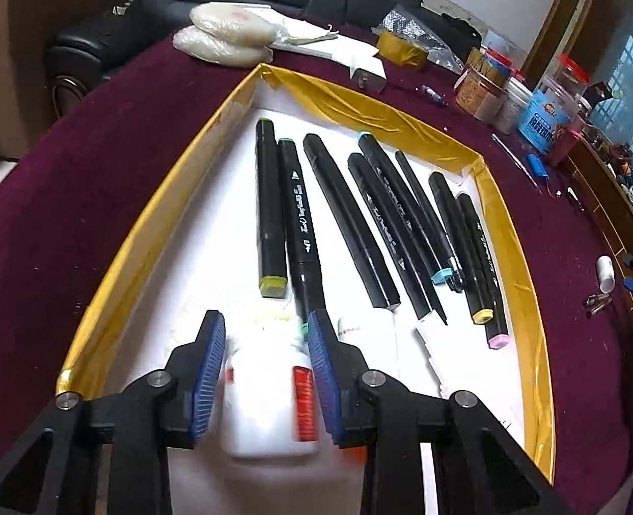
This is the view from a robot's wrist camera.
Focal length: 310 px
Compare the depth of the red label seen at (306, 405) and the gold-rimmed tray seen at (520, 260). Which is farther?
The gold-rimmed tray.
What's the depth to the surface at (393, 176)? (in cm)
23.3 centimeters.
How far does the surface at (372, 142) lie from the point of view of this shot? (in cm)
25.2 centimeters.
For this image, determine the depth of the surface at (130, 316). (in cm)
11.9 centimeters.
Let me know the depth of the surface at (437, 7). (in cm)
121.4 centimeters.
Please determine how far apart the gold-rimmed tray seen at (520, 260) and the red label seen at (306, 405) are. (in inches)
7.3 inches.
